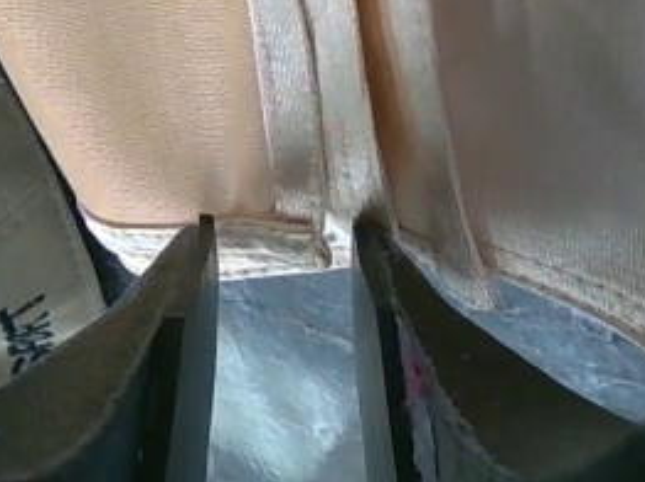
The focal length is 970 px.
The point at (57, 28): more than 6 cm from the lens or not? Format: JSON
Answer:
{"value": true}
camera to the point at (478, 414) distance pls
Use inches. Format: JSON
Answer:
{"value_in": 3.2}
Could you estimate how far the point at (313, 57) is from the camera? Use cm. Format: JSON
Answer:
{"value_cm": 12.2}
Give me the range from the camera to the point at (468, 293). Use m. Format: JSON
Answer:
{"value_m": 0.142}
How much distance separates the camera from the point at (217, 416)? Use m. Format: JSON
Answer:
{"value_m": 0.281}
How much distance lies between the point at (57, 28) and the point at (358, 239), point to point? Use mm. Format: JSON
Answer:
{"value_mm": 53}
